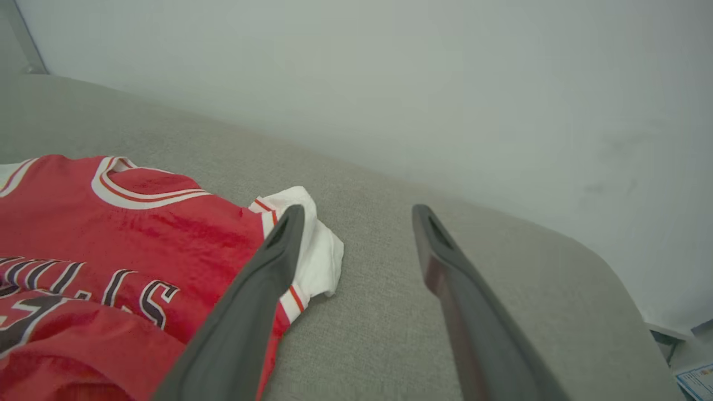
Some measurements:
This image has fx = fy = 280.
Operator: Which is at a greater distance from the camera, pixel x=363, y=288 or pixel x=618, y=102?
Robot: pixel x=618, y=102
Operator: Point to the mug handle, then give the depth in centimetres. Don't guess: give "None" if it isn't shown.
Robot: None
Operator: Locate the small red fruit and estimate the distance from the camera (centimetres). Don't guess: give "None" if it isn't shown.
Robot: None
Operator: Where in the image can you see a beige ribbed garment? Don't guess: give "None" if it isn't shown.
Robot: None
